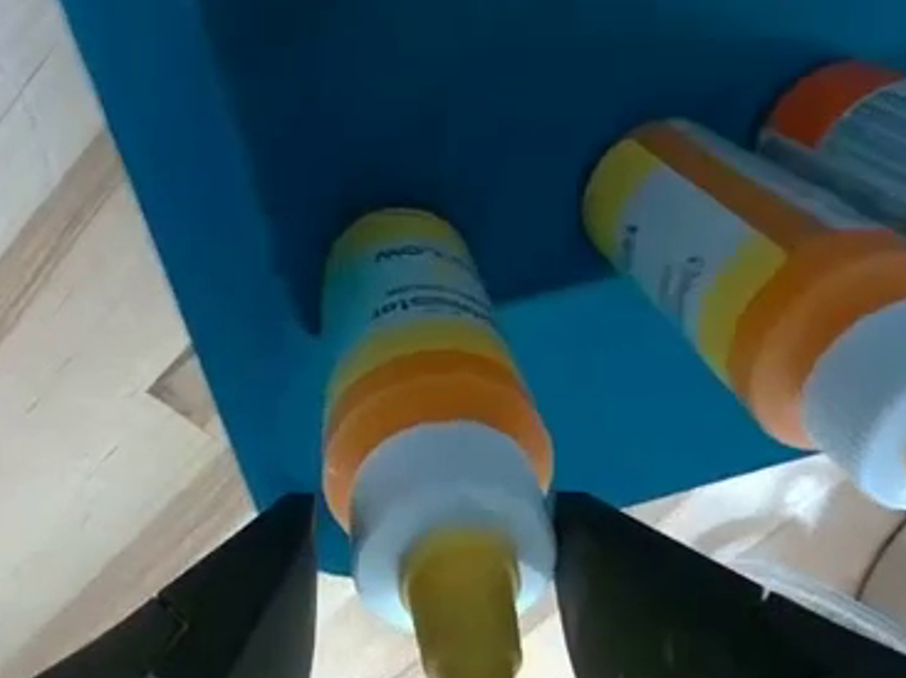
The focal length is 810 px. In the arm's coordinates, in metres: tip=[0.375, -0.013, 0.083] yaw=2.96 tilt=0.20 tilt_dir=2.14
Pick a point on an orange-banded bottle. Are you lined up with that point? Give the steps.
Orange-banded bottle: pixel (436, 439)
Going straight down, the gripper lands at: (454, 536)
Gap right in the image ≈ -0.003 m
Gap up in the image ≈ 0.017 m
Image right, in the arm's axes = (cos(yaw), sin(yaw)) = (cos(2.96), sin(2.96)) = (-0.984, 0.181)
Image up, in the arm's axes = (-sin(yaw), cos(yaw)) = (-0.181, -0.984)
Move = gap right × image right + gap up × image up = -0.003 × (-0.984, 0.181) + 0.017 × (-0.181, -0.984) = (0.000, -0.017) m
Target = tip + move = (0.375, -0.013) + (0.000, -0.017) = (0.375, -0.030) m
Distance to move = √(0.000² + (-0.017)²) = 0.017 m
Lined up (within 0.02 m)? 0.017 < 0.02, so yes
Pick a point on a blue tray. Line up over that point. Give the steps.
Blue tray: pixel (332, 85)
Going straight down, the gripper lands at: (454, 536)
Gap right in the image ≈ -0.007 m
Gap up in the image ≈ 0.045 m
Image right, in the arm's axes = (cos(yaw), sin(yaw)) = (cos(2.96), sin(2.96)) = (-0.984, 0.181)
Image up, in the arm's axes = (-sin(yaw), cos(yaw)) = (-0.181, -0.984)
Move = gap right × image right + gap up × image up = -0.007 × (-0.984, 0.181) + 0.045 × (-0.181, -0.984) = (-0.001, -0.046) m
Target = tip + move = (0.375, -0.013) + (-0.001, -0.046) = (0.374, -0.059) m
Distance to move = √((-0.001)² + (-0.046)²) = 0.046 m
Lined up before the move (within 0.02 m)? 0.046 ≥ 0.02, so no
